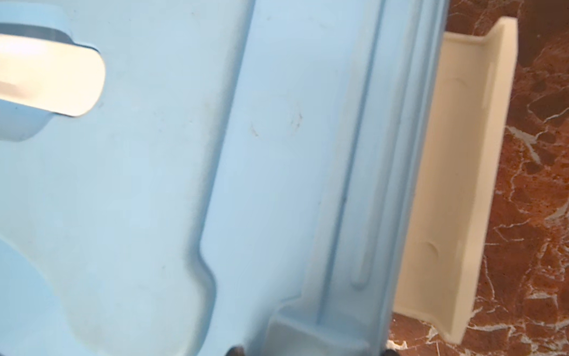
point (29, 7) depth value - 15.4 centimeters
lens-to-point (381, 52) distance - 9.2 centimeters
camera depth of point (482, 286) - 23.4 centimeters
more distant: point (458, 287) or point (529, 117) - Point (529, 117)
